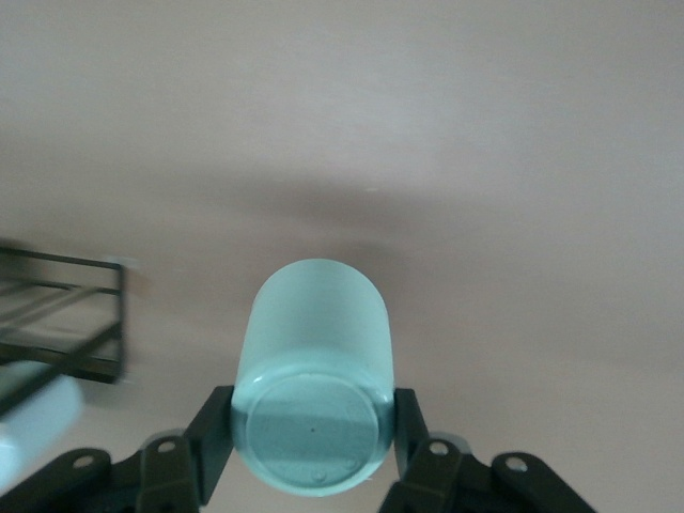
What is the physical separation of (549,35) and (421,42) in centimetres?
10.8

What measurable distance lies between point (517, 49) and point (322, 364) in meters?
0.344

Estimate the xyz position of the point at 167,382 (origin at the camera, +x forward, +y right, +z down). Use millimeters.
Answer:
(444, -192, 134)

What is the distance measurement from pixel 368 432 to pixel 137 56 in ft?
1.247

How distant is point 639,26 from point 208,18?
0.364 m

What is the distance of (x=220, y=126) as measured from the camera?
375 millimetres

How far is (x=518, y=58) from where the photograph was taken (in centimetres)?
35.3

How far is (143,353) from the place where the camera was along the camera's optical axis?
0.437 m

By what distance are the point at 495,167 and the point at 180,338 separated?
356 mm

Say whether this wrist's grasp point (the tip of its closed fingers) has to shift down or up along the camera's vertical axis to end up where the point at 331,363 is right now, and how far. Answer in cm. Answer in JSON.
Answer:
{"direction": "up", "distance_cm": 2.7}

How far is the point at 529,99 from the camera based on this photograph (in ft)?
1.184

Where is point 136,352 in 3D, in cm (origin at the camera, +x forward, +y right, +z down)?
(43.6, -22.1, 10.0)

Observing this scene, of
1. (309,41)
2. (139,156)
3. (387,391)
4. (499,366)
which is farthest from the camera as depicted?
(499,366)

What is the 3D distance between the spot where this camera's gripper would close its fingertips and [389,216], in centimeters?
25.4

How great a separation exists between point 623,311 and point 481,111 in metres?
0.244

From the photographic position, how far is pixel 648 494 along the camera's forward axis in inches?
18.15

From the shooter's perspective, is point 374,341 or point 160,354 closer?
point 374,341

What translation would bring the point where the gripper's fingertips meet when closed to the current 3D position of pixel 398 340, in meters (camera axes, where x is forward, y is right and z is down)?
(0.259, 0.065, 0.024)

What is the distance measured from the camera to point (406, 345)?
0.424 metres

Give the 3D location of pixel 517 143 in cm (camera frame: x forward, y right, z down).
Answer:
(37.1, 15.6, -10.3)

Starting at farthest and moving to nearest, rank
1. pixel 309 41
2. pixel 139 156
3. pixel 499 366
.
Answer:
pixel 499 366 → pixel 139 156 → pixel 309 41

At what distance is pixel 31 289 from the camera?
41.9 cm

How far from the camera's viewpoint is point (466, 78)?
35.8cm

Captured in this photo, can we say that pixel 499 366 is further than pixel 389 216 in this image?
Yes

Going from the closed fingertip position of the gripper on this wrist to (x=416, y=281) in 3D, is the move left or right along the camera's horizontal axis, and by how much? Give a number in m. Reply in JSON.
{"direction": "right", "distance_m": 0.081}

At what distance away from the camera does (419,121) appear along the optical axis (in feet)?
1.209

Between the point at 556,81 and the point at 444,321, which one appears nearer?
the point at 556,81
